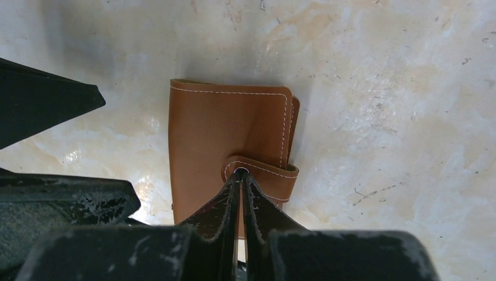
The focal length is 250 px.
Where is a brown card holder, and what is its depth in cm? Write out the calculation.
Location: (233, 121)
Endpoints: (169, 151), (289, 153)
Apparent size = √((289 - 169)² + (153 - 151)²) = 120 px
Real size ≈ 7.5 cm
Distance from the camera = focal length · real size / apparent size = 250 · 7.5 / 120 = 15.6 cm
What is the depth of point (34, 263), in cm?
3.1
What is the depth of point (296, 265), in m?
0.03
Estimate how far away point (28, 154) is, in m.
0.20
